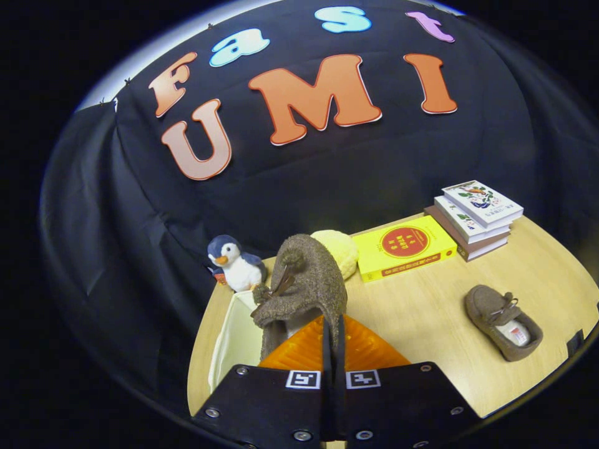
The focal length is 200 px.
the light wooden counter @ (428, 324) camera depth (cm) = 28.9
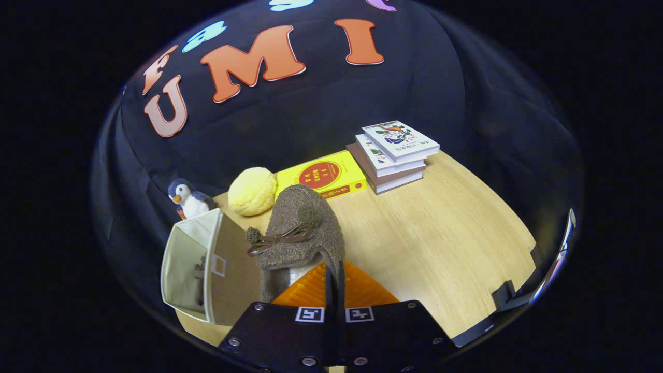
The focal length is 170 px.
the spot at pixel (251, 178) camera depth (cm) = 42.4
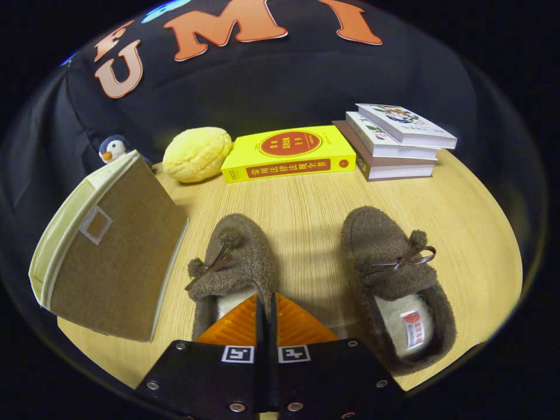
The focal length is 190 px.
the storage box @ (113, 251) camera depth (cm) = 14.5
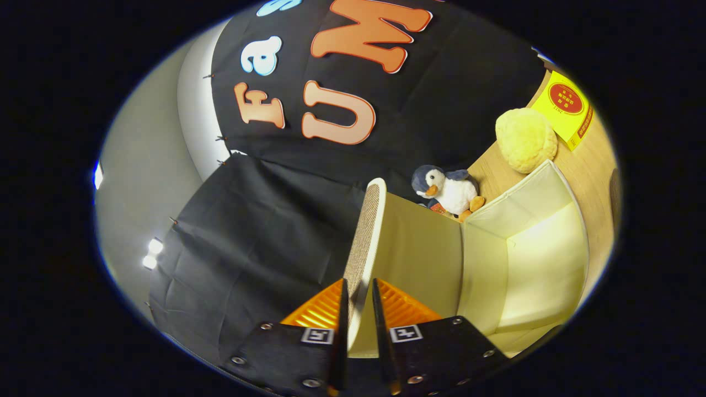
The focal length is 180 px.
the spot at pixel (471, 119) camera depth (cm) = 43.4
